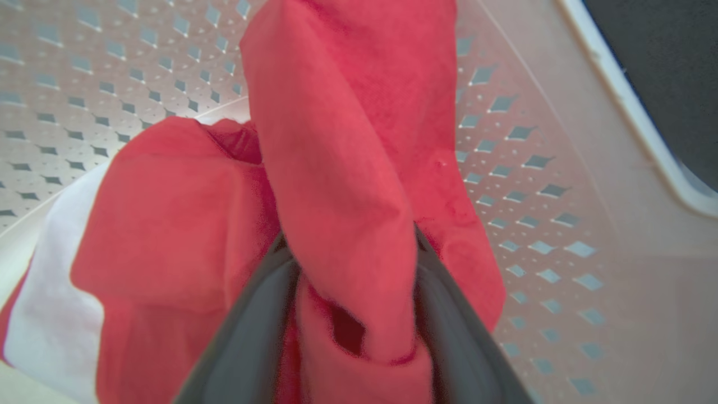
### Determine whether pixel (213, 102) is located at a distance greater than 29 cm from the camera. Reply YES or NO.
NO

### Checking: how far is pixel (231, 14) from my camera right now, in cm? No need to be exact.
Estimated at 11 cm.

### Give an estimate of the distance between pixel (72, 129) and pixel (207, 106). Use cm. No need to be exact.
6 cm

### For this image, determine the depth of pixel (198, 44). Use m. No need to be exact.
Somewhere near 0.12 m.

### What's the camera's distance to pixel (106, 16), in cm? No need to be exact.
Around 9 cm.

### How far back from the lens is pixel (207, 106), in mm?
Roughly 156 mm.

